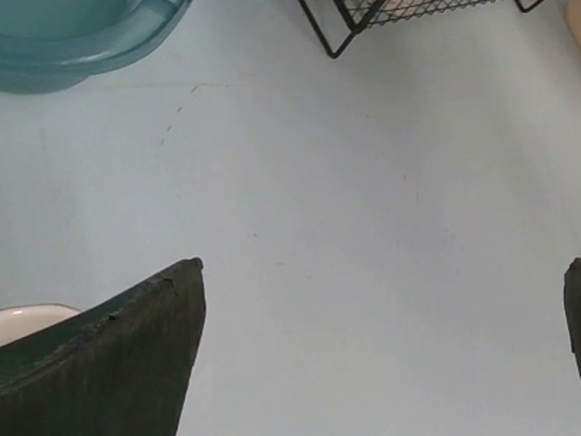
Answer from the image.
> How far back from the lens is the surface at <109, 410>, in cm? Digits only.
10.5
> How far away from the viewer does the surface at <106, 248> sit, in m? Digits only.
0.366
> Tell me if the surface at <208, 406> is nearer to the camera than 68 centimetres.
yes
